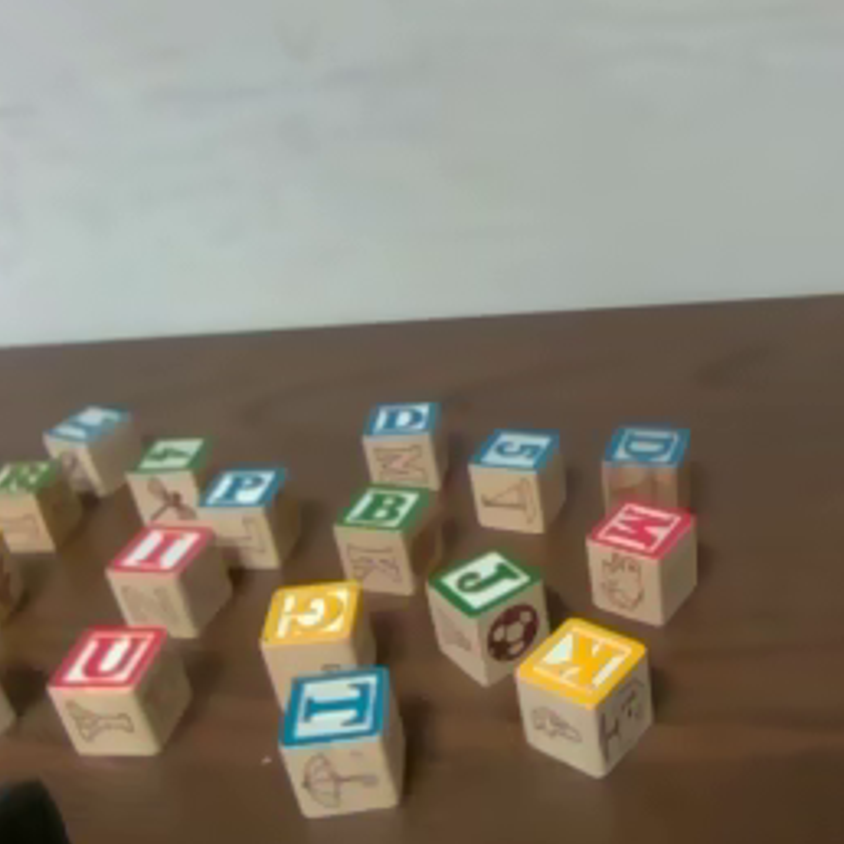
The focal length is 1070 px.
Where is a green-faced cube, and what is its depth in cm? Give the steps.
Location: (489, 597)
Edge pixels: (436, 639), (545, 595)
Apparent span = sqrt((545 - 436)^2 + (639 - 595)^2) = 118 px
True span ≈ 4.1 cm
Distance from the camera = focal length * true span / apparent span = 1070 * 4.1 / 118 = 37.2 cm
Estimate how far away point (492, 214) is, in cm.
60.2
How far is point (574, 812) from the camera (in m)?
0.310
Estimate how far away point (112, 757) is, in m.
0.349
